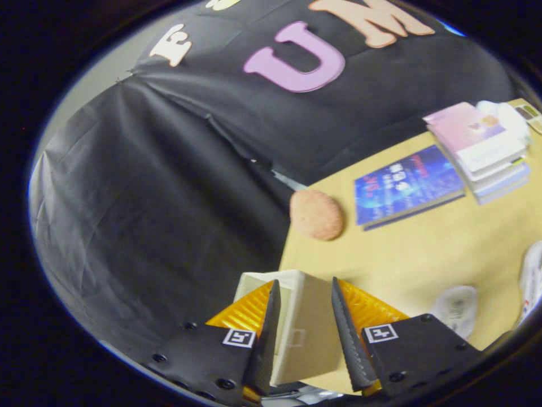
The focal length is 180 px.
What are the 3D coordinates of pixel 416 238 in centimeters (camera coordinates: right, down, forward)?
(27.1, 7.5, 26.5)

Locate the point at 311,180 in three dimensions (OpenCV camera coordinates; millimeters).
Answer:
(178, -119, 808)

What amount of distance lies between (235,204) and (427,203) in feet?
2.077

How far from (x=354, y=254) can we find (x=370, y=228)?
3.17 inches

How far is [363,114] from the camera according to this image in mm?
483

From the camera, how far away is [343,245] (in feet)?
1.356

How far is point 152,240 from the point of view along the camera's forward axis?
0.514 metres

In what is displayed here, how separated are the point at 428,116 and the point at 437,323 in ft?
1.654

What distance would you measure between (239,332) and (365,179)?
1.571 feet

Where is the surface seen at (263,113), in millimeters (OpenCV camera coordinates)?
(-44, -385, 624)

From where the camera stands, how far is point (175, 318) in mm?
447

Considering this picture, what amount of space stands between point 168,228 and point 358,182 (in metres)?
0.619

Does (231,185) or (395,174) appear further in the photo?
(231,185)

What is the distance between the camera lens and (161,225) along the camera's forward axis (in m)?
0.549

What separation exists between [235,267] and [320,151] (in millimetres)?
599

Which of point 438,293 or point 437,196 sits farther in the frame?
point 437,196

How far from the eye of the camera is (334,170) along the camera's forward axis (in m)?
0.716

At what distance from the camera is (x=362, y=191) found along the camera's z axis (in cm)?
42.2

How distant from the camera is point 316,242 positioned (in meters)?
0.499

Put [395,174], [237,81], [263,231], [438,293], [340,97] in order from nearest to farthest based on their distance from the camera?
[438,293] < [395,174] < [340,97] < [237,81] < [263,231]

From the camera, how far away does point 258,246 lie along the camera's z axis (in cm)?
71.3

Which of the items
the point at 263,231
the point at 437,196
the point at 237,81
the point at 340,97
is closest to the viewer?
the point at 437,196

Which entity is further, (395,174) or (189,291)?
(189,291)
